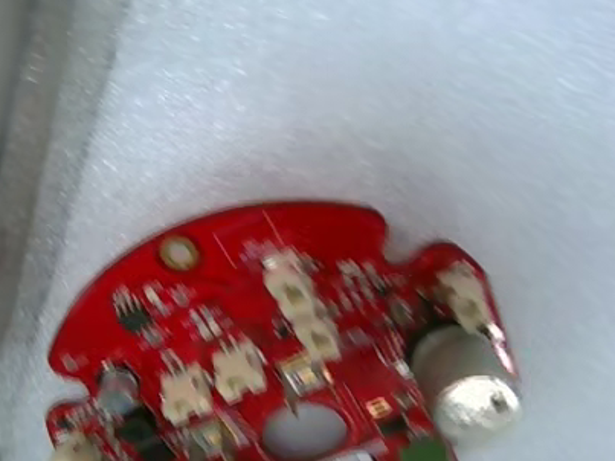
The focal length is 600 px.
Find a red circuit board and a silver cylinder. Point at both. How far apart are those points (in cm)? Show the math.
Red circuit board: at (373, 312), depth ≈ 10.9 cm
Silver cylinder: at (464, 386), depth ≈ 10.2 cm
Difference across the image ≈ 2.0 cm
Depth difference = 10.9 - 10.2 = 0.7 cm
Straight-line distance = √(difference across the image² + depth difference²) = √(2.0² + 0.7²) = 2.1 cm
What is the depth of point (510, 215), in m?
0.12
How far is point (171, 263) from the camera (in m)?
0.10
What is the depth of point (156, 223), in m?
0.11
